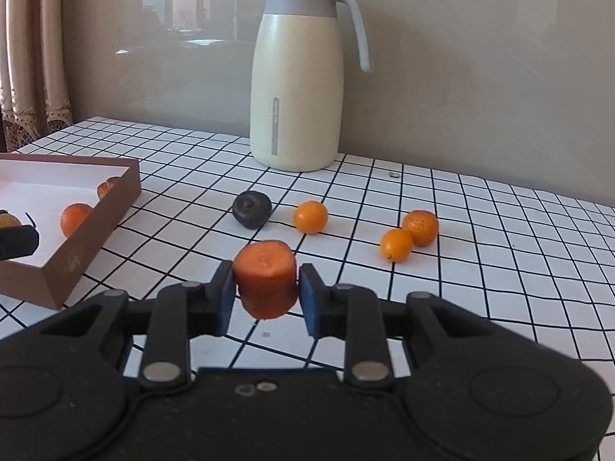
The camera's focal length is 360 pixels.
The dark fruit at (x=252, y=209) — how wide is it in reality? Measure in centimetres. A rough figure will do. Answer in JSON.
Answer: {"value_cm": 4}
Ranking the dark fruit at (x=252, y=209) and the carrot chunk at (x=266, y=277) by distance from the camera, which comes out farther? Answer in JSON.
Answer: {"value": "dark fruit"}
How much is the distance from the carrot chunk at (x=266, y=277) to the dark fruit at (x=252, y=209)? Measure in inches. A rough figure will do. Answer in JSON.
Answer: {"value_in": 9}
